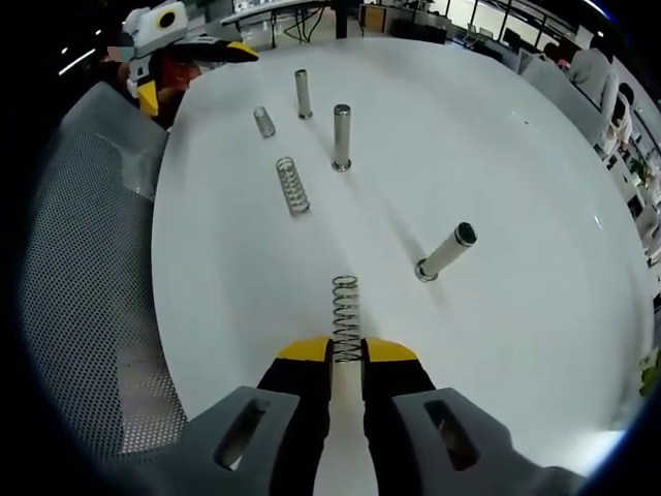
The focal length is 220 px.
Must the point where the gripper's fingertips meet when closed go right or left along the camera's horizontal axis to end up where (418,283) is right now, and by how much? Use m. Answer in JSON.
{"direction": "right", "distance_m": 0.049}

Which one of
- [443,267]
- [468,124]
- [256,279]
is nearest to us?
[443,267]

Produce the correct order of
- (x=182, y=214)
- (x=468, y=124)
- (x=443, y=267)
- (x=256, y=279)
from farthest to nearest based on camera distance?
1. (x=468, y=124)
2. (x=182, y=214)
3. (x=256, y=279)
4. (x=443, y=267)

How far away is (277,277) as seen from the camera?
141mm

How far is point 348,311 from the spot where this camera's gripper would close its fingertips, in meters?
0.02

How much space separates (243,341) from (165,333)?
0.07 m

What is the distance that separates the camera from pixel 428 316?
0.13 m

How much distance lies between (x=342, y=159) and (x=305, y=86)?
98mm

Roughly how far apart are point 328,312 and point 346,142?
123 mm

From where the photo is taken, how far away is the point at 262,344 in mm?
122

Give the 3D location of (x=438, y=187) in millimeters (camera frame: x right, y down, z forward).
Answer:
(86, -50, 173)

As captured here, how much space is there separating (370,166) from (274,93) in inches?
8.06

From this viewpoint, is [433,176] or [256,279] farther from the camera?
[433,176]

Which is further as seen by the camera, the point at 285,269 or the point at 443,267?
the point at 285,269

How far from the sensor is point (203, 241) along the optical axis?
0.15 m

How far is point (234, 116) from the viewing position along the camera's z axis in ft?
0.75

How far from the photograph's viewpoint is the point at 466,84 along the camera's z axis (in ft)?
0.99

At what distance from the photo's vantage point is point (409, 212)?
0.16m

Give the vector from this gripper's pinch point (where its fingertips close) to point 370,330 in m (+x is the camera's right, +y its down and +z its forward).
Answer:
(0.015, -0.010, 0.001)

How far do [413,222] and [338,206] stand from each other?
0.06m

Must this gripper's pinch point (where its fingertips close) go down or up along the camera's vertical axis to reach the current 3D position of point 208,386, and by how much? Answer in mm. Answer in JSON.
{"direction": "down", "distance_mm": 36}

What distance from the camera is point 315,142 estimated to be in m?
0.20

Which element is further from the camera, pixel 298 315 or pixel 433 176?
pixel 433 176

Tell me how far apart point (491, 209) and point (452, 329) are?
0.383 feet

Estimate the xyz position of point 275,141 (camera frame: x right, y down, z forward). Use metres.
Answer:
(-0.065, -0.106, 0.199)

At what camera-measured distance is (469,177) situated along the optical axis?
0.592 feet

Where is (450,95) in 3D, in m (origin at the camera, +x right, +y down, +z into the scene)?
(0.182, -0.244, 0.262)
